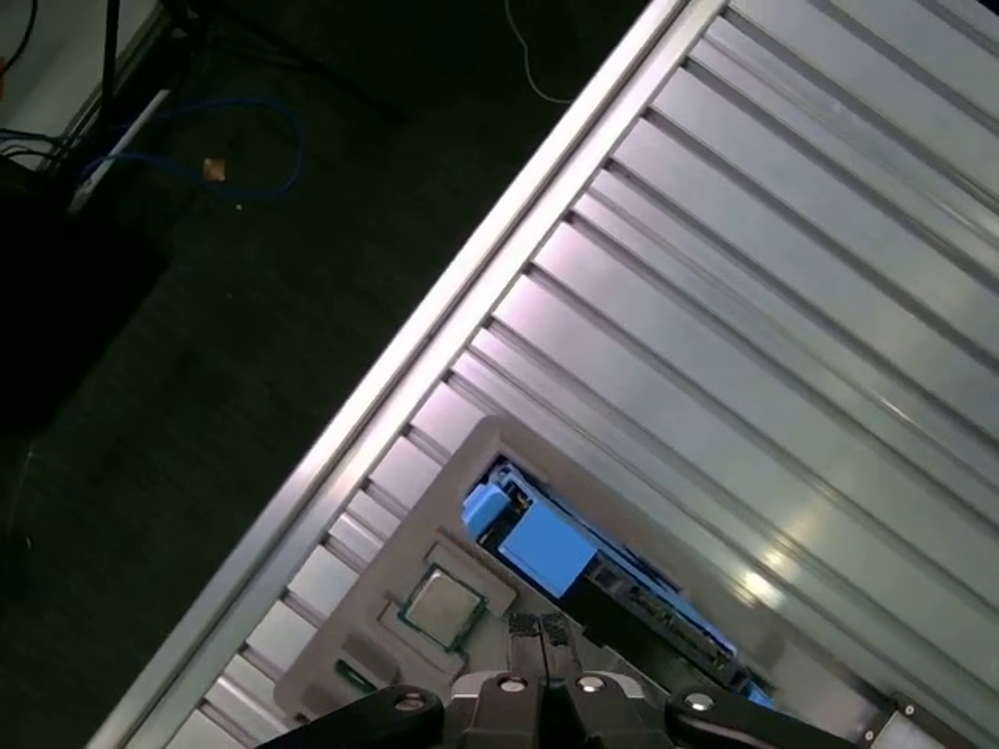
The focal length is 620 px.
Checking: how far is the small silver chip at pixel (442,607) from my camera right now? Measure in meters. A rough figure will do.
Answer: 0.34 meters
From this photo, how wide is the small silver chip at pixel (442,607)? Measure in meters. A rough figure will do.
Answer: 0.04 meters
